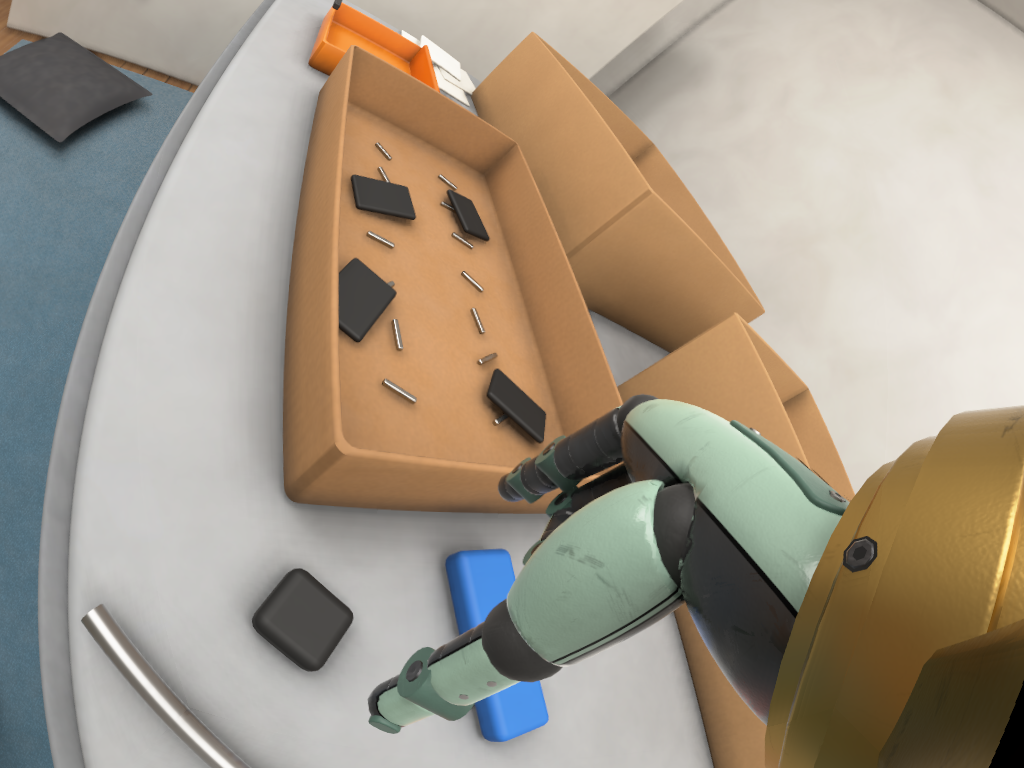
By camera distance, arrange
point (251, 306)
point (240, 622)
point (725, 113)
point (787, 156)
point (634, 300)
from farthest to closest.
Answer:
point (725, 113) > point (787, 156) > point (634, 300) > point (251, 306) > point (240, 622)

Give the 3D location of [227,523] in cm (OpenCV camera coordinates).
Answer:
(-17.4, 8.5, 24.8)

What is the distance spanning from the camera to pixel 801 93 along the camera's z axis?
1.486m

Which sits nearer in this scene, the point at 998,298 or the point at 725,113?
the point at 998,298

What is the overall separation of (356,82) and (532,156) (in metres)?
0.333

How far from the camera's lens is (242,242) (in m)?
0.355

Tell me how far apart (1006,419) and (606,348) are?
738mm

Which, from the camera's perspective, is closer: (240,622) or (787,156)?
(240,622)

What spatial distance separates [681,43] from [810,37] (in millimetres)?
735

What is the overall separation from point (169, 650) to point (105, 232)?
127.9 cm

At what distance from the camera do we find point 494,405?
48.0 cm

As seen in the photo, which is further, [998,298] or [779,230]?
[779,230]

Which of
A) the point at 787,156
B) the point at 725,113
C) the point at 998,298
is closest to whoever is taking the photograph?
the point at 998,298

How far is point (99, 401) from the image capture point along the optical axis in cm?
21.8

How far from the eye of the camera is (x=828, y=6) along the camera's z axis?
1.372m

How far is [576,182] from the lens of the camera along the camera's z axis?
678mm

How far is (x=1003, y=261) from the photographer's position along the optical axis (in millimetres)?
897

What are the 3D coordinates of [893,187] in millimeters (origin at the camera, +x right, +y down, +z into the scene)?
(1340, -690, 1202)

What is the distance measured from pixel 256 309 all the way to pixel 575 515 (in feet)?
1.122

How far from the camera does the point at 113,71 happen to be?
98.0cm

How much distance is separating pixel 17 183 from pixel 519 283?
142.4 cm

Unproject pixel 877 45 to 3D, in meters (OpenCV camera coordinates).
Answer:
(1.525, -1.413, 1.216)

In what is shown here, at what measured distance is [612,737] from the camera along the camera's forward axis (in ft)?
1.172
